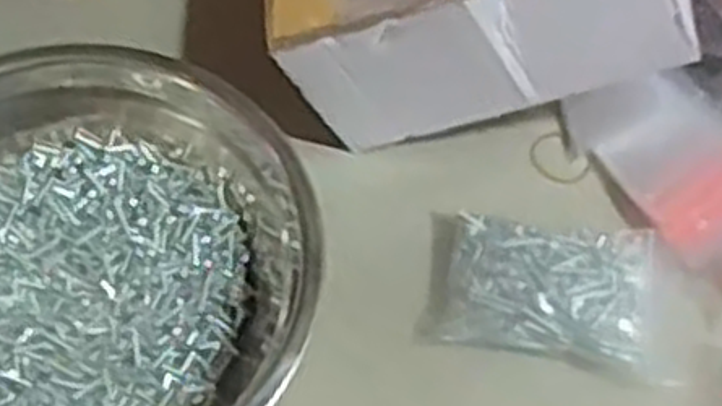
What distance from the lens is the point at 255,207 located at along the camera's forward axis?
1.968 feet

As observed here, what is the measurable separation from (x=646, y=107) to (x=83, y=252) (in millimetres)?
313

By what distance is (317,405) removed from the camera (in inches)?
22.85

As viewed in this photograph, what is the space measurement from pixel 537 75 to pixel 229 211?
0.560ft

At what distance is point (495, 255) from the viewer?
59.1 centimetres

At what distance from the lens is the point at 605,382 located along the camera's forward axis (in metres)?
0.578

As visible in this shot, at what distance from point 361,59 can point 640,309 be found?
185mm

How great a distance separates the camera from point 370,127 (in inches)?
24.87

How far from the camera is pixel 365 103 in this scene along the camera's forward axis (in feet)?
1.992

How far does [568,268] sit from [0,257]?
292 millimetres

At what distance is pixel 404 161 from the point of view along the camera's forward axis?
2.129ft

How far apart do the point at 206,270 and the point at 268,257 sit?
0.033 metres

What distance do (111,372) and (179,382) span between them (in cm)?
3.5

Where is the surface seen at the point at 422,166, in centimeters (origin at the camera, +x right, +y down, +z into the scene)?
(3.3, -2.0, 64.8)

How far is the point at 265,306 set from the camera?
585 millimetres

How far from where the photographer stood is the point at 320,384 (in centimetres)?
58.1

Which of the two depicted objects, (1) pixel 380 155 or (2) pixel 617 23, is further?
(1) pixel 380 155

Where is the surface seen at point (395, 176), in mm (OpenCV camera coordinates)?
(18, -15, 642)

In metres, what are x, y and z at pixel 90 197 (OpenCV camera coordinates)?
(-0.146, -0.003, 0.609)

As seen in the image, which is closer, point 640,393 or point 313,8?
point 640,393
